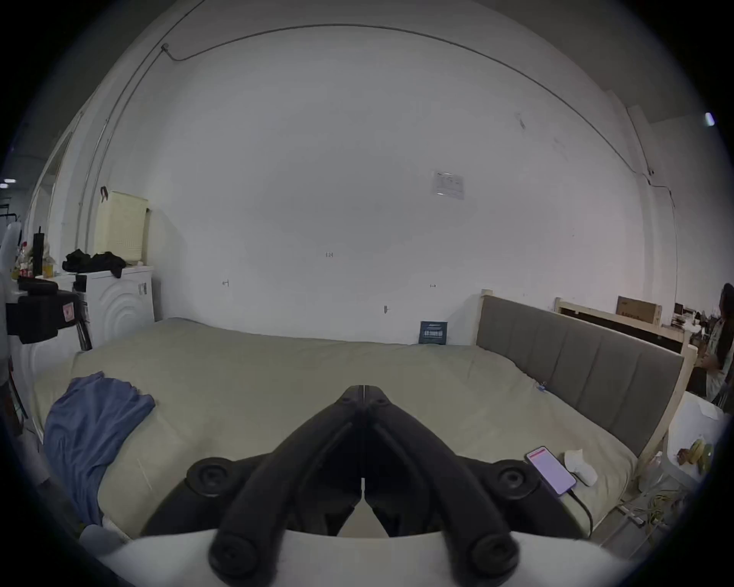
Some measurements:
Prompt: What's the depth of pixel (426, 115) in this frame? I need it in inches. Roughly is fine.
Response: Approx. 43 in.

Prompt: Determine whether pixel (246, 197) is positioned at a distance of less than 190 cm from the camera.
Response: Yes.

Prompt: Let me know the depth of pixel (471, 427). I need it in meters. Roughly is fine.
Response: Approx. 0.48 m.

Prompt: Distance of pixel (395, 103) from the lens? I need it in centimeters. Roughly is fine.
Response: Approx. 107 cm.

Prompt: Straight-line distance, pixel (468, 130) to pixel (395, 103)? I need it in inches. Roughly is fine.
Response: Approx. 21 in.

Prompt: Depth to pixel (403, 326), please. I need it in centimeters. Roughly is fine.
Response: Approx. 125 cm.

